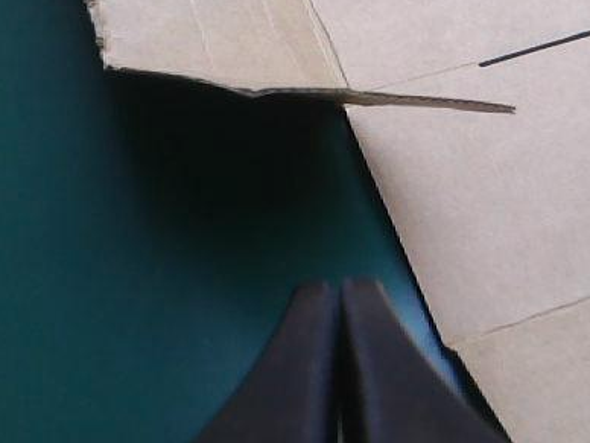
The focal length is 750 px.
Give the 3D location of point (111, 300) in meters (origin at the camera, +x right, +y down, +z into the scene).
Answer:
(-0.059, 0.025, 0.251)

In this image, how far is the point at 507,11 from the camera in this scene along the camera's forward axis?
292mm

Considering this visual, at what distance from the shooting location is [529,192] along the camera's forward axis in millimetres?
257

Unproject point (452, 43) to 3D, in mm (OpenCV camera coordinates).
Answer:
(62, -70, 287)

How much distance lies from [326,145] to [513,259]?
0.076 m

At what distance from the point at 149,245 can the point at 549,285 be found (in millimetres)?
132

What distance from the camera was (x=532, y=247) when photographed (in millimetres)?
248

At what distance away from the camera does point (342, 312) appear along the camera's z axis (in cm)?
10.5

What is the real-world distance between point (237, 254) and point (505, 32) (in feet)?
0.449

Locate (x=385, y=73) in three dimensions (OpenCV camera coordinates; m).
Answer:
(0.035, -0.057, 0.283)

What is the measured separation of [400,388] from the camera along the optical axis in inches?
3.39

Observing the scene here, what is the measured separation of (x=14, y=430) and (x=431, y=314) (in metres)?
0.130

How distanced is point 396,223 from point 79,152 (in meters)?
0.116

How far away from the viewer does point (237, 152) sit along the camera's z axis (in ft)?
0.886

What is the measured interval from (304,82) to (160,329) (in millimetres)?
102

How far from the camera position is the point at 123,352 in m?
0.243

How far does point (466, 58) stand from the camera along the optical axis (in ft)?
0.931

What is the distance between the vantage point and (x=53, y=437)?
23.5 cm
